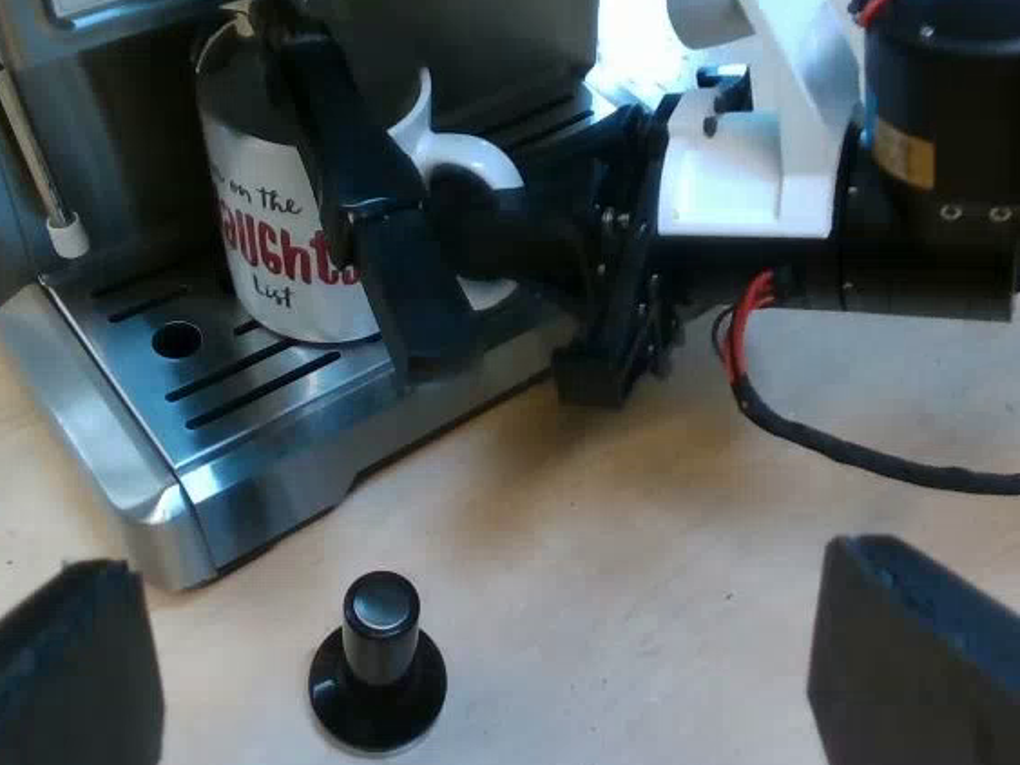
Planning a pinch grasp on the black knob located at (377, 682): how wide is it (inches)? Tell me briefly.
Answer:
roughly 1.9 inches
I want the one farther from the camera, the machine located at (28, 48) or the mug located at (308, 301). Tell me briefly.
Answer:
Farther: the mug
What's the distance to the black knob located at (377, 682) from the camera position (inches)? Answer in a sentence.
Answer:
That's 14.8 inches.
